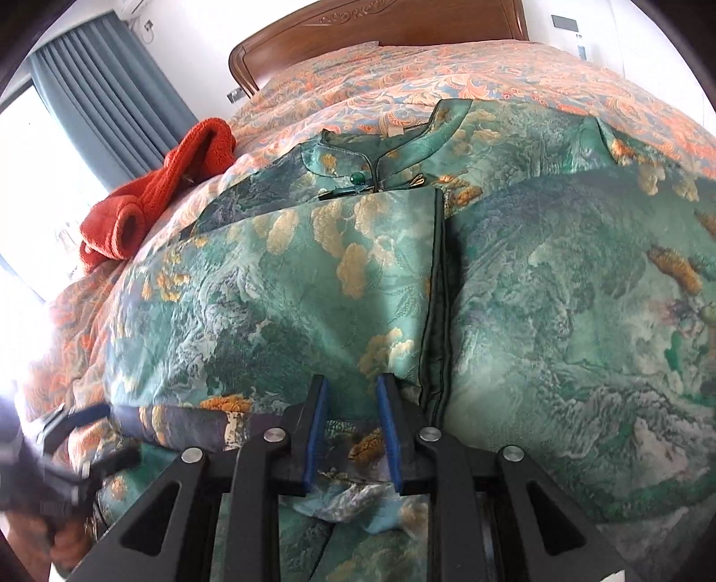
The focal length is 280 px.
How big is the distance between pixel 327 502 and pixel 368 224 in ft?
0.42

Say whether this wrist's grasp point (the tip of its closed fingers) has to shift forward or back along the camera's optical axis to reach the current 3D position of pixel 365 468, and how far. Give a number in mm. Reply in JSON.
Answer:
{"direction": "back", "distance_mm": 37}

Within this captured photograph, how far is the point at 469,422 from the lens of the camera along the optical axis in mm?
87

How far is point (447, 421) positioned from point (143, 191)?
0.79 m

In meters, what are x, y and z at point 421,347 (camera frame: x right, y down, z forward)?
(0.026, 0.015, 0.104)

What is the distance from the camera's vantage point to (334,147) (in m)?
0.19

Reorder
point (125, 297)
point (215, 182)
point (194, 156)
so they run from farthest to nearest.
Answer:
point (194, 156) → point (215, 182) → point (125, 297)

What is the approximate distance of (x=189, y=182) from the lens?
0.54 m

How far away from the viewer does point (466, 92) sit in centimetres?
26.5

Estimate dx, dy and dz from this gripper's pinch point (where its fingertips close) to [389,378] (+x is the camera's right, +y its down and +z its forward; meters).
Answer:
(0.013, -0.010, -0.029)

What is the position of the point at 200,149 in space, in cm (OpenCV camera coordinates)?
(-36.0, -37.3, 49.7)

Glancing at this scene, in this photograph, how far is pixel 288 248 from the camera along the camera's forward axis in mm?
148

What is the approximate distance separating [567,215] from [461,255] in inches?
2.52

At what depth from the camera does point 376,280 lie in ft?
0.40

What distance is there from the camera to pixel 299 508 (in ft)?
0.29

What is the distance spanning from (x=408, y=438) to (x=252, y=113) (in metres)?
1.45

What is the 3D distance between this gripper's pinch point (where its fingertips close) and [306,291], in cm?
5.1

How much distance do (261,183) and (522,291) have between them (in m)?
0.22

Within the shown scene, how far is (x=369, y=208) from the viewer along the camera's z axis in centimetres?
13.5

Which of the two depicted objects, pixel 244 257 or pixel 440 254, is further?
pixel 244 257

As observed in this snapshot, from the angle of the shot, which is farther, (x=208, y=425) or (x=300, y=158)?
(x=300, y=158)

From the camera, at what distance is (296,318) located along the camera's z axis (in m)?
0.13

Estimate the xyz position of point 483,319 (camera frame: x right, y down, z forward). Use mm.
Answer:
(53, 5, 104)

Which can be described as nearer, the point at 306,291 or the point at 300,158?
the point at 306,291

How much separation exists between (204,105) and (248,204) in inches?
97.08

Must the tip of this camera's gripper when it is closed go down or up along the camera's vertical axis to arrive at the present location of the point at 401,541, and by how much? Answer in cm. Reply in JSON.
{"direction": "down", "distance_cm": 4.9}

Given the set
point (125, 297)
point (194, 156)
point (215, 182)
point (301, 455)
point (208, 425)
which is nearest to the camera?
point (301, 455)
